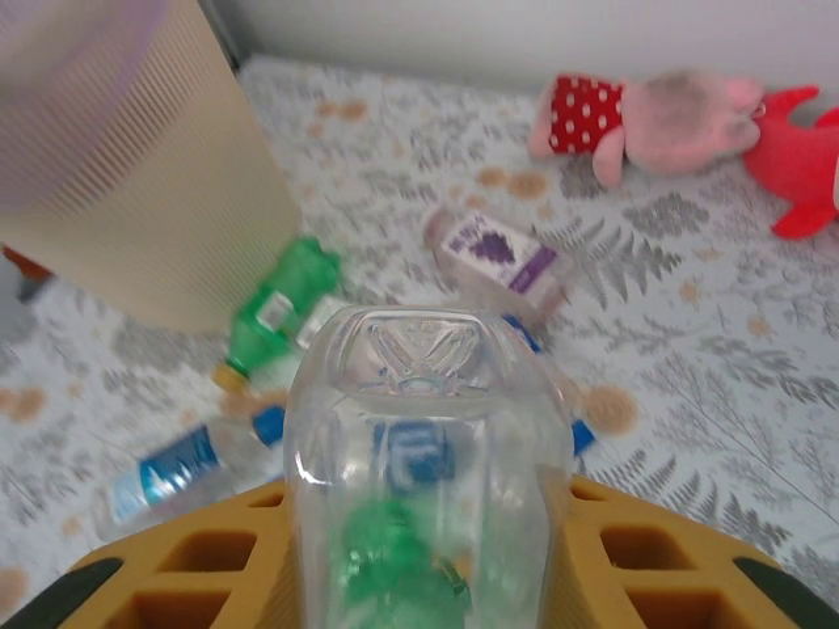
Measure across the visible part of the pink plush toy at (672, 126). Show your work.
Physical size ≈ 19.3 cm
Endpoints: (533, 133), (756, 123)
Size in pixels = √((756 - 533)² + (133 - 123)²) = 223 px
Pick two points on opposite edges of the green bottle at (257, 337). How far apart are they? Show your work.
Physical size ≈ 15.5 cm
Endpoints: (220, 387), (323, 251)
Size in pixels = √((323 - 220)² + (387 - 251)²) = 171 px
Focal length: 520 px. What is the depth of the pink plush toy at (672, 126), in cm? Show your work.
Depth = focal length × physical size / size in pixels = 520 × 19.3 / 223 = 45.0 cm
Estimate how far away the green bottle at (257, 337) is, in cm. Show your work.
Depth = focal length × physical size / size in pixels = 520 × 15.5 / 171 = 47.1 cm
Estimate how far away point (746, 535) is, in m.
0.349
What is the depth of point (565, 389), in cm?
42.5
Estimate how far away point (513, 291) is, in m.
0.435
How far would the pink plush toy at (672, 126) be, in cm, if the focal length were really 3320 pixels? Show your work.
Depth = focal length × physical size / size in pixels = 3320 × 19.3 / 223 = 287.3 cm
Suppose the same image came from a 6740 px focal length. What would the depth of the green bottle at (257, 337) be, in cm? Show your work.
Depth = focal length × physical size / size in pixels = 6740 × 15.5 / 171 = 610.9 cm
